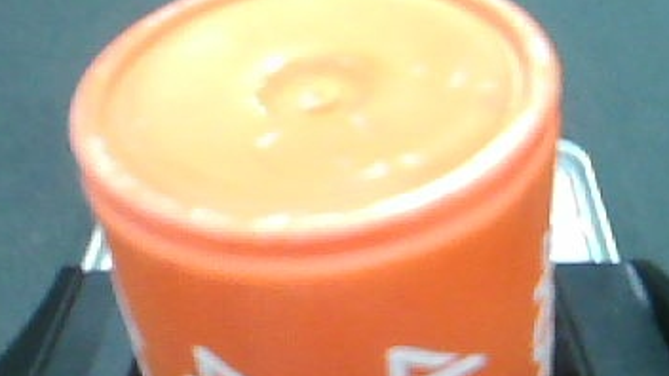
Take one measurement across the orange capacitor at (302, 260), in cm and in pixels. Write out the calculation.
Actual size ≈ 3.7 cm
Opposite edges: (113, 260), (548, 260)
Apparent size = 548 − 113 = 435 px
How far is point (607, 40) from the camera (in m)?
0.560
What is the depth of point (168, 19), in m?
0.097
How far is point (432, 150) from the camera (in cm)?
7.6
